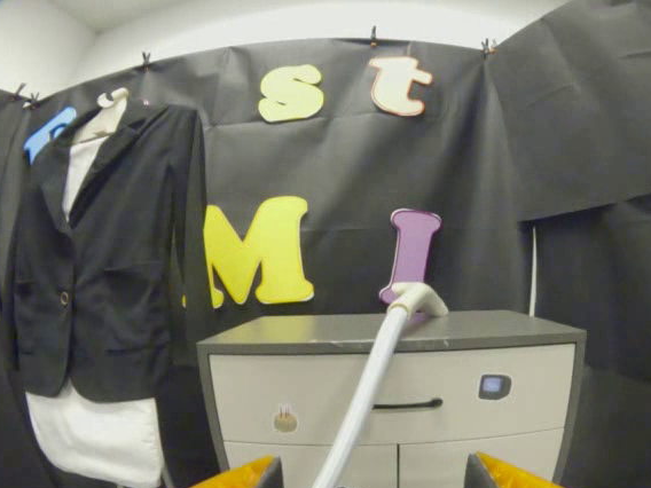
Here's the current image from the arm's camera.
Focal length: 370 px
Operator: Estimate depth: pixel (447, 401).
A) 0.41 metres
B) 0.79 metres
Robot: A)
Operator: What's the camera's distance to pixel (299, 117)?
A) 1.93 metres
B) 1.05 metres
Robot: B)
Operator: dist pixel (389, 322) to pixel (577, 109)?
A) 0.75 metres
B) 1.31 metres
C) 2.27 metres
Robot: A)
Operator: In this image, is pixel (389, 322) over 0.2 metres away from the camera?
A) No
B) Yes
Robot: B)
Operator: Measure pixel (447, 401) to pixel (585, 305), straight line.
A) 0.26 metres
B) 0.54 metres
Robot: B)
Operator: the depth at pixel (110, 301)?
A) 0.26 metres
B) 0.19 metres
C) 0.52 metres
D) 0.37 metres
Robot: C)
